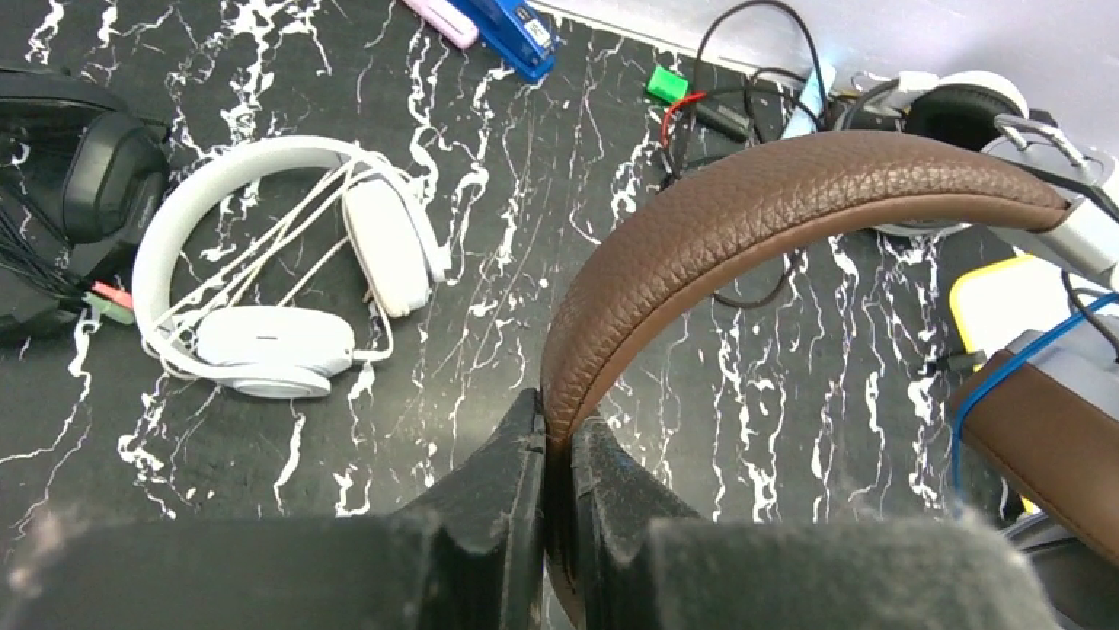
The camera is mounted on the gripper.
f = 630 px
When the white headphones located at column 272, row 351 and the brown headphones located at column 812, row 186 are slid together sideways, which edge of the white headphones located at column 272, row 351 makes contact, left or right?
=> Right.
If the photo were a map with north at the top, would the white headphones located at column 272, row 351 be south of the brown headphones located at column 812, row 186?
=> Yes.
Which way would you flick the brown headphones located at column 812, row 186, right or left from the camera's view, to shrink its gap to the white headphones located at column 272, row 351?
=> Left.
